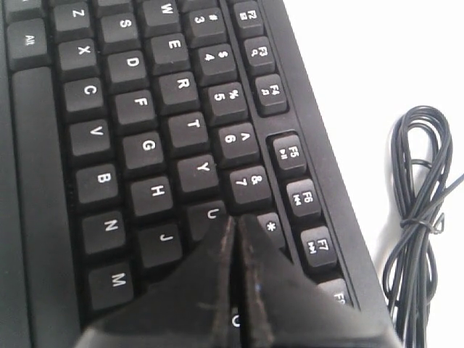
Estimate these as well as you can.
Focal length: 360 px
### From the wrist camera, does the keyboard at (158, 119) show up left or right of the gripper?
Left.

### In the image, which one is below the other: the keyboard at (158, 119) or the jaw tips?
The jaw tips.

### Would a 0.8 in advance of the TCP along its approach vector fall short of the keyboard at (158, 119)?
Yes.

